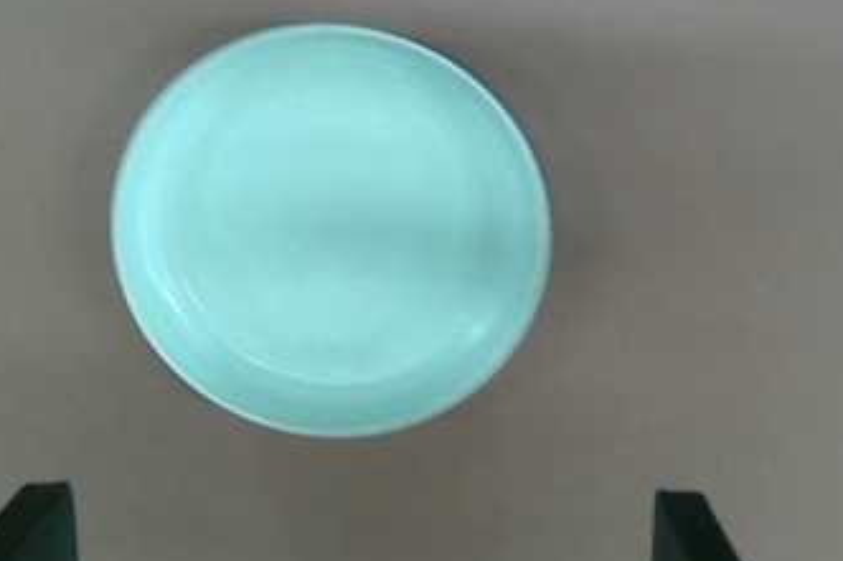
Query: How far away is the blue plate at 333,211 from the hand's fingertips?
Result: 31 cm
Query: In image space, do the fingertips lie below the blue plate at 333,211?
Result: yes
